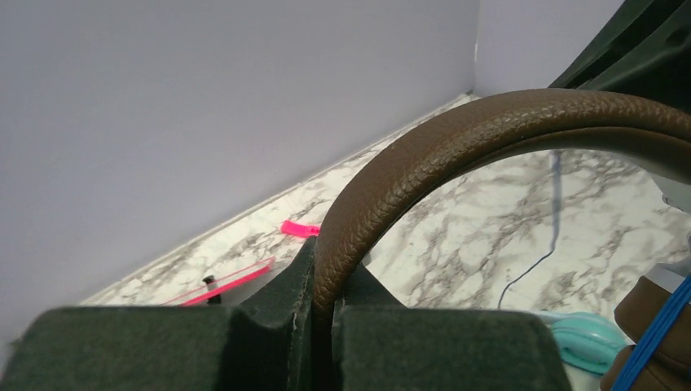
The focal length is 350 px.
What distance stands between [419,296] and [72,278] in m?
0.638

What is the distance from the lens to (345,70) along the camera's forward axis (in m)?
0.730

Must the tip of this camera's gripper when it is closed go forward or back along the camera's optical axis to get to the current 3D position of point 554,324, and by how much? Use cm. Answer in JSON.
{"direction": "forward", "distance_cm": 31.0}

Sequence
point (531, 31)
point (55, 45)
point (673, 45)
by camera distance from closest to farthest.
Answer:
point (673, 45)
point (55, 45)
point (531, 31)

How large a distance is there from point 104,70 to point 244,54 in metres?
0.208

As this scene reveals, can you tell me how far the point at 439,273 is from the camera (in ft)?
1.957

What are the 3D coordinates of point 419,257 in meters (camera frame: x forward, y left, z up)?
(0.626, -0.125, -0.102)

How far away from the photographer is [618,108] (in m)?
0.084

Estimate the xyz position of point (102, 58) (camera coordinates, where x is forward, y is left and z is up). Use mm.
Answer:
(495, 350, 201)

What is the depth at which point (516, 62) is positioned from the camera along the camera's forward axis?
0.846 m

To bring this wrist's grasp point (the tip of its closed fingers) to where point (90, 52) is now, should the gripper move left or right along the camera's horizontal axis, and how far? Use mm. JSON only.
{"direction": "left", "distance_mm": 352}

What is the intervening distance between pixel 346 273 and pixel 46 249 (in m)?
0.731

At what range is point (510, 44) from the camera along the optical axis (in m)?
0.833

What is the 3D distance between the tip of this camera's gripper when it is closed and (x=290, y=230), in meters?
0.572

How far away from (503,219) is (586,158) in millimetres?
253

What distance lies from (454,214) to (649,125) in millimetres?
610

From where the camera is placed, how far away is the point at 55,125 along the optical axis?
1.670 feet

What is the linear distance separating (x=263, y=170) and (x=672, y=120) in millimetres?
723

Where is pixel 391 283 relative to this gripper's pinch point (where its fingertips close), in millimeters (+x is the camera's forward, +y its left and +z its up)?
(449, -79, -124)

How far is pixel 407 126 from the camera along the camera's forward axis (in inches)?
35.98

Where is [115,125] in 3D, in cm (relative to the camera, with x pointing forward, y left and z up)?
(55.2, 37.0, 11.8)

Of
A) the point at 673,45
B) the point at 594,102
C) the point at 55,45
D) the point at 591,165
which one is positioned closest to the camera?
the point at 594,102

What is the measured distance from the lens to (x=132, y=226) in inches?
26.07

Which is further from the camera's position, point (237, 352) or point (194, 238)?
point (194, 238)

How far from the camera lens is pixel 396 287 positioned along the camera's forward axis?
59.1cm

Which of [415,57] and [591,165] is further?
[415,57]

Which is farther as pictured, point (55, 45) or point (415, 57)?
point (415, 57)
